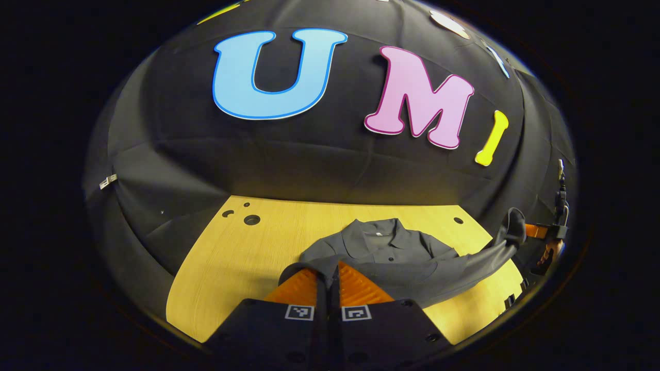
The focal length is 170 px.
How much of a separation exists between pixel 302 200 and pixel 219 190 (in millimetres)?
324

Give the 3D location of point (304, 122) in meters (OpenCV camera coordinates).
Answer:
(-0.061, -0.191, 0.378)

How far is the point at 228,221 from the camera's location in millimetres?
453

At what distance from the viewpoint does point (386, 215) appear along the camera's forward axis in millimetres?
581

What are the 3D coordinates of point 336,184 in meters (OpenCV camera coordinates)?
(0.025, -0.021, 0.537)

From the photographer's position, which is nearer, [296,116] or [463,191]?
[296,116]

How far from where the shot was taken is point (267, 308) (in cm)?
6.2

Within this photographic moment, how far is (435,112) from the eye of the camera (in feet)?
1.195

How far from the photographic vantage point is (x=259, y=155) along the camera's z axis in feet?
1.406

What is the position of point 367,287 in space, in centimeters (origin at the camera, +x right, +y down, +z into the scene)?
(2.7, 7.8, 9.4)

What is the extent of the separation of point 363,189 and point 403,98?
0.363 metres

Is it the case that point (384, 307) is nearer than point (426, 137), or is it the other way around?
point (384, 307)

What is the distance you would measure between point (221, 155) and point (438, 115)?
0.662 metres

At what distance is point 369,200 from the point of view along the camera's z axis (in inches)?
23.65

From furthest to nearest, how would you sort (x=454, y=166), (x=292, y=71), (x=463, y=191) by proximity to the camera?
1. (x=463, y=191)
2. (x=454, y=166)
3. (x=292, y=71)

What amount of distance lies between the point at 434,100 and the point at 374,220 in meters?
0.484

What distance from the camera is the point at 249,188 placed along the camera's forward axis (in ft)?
1.727

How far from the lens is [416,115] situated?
37.4cm

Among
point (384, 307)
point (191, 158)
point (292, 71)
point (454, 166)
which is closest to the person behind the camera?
point (384, 307)

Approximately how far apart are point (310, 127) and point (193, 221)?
0.541 m

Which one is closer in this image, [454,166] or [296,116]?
[296,116]

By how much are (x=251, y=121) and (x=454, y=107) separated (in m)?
0.597

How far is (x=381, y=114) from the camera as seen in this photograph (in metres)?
0.376
